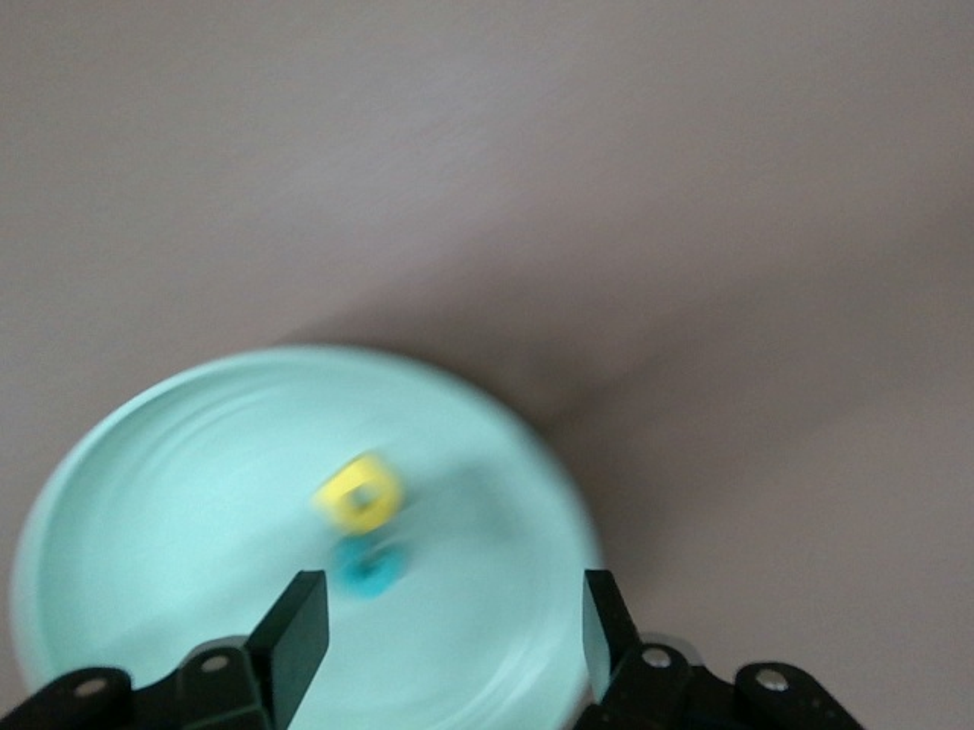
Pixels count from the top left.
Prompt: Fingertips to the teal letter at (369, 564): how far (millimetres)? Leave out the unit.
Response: 69

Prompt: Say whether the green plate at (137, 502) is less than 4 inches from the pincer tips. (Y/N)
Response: N

